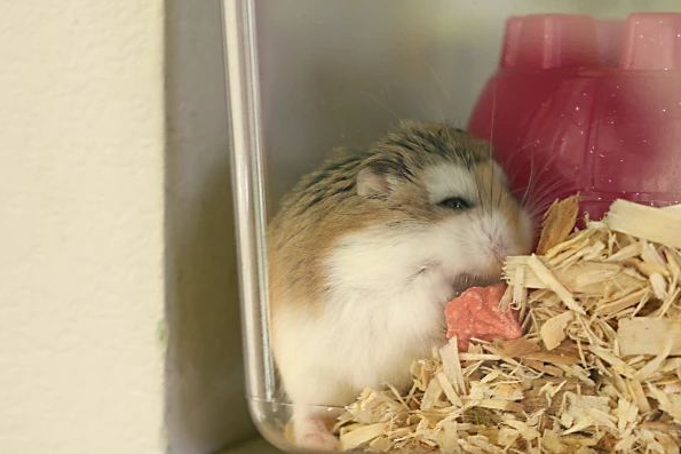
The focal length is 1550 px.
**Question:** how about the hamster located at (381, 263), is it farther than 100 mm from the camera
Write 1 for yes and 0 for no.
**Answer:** 1

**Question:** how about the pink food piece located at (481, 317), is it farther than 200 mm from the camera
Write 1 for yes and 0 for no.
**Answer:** 1

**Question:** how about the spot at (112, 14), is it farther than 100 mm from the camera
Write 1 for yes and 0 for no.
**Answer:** 1

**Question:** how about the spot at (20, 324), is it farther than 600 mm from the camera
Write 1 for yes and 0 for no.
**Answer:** 0

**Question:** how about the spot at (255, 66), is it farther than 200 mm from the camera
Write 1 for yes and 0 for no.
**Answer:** 1

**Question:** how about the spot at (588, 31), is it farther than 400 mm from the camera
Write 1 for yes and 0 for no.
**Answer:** 0

